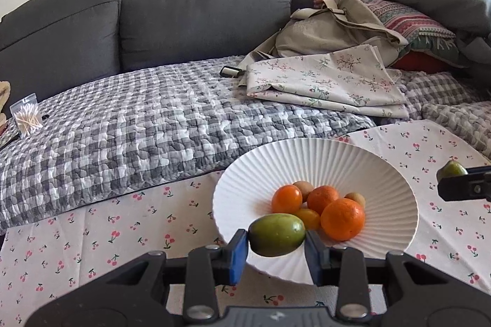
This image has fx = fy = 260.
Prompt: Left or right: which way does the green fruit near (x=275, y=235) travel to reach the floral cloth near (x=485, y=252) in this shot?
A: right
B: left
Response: A: right

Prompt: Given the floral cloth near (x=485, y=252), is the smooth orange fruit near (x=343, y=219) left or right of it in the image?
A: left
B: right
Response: A: left

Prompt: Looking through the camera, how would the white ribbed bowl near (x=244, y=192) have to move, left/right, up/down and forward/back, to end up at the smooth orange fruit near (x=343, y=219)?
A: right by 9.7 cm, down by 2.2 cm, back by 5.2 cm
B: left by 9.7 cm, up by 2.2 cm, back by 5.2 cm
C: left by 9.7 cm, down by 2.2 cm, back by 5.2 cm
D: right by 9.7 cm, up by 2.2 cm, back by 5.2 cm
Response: A: right by 9.7 cm, down by 2.2 cm, back by 5.2 cm

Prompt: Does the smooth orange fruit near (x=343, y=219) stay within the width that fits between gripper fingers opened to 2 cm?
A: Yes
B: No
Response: B: No

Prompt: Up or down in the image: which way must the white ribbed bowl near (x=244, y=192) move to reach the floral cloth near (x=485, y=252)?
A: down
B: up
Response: A: down

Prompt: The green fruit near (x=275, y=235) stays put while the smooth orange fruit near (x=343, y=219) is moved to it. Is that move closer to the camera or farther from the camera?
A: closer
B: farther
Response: A: closer

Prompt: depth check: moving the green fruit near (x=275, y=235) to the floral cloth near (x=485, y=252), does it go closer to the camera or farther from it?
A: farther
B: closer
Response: A: farther

